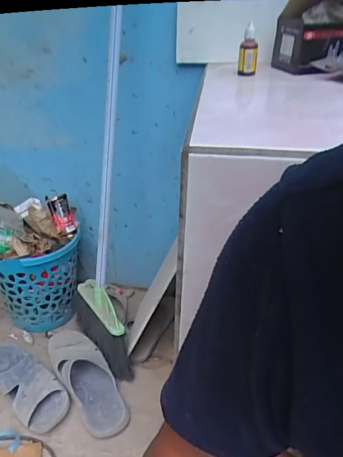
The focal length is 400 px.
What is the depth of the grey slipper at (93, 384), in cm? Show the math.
Edges: (61, 331), (118, 434)
Actual size parallel to the image plane ≈ 25.0 cm
Apparent size = √((118 - 61)² + (434 - 331)²) = 118 px
Depth = focal length · actual size / apparent size = 400 · 25.0 / 118 = 84.7 cm
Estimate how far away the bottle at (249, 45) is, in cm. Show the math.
Edges: (251, 21), (245, 75)
Actual size parallel to the image plane ≈ 9.6 cm
Apparent size = √((251 - 245)² + (75 - 21)²) = 54 px
Depth = focal length · actual size / apparent size = 400 · 9.6 / 54 = 71.1 cm
